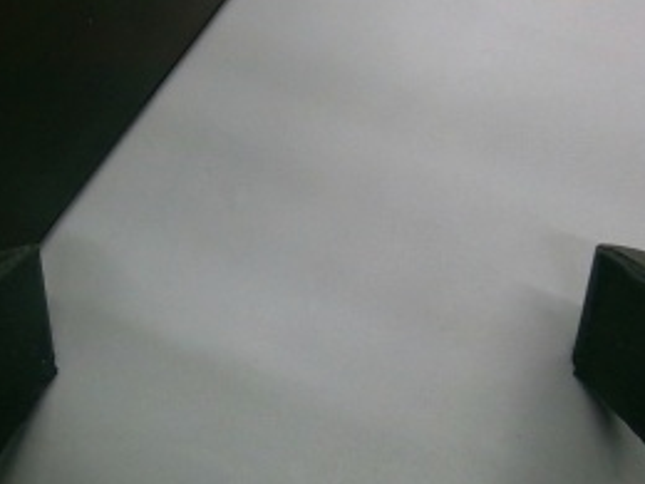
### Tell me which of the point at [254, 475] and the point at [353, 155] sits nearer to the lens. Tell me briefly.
The point at [254, 475], I think.

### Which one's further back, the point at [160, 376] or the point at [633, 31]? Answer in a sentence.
The more distant is the point at [633, 31].

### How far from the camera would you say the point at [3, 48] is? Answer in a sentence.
It's 63 millimetres away.

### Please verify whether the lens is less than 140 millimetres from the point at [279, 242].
yep

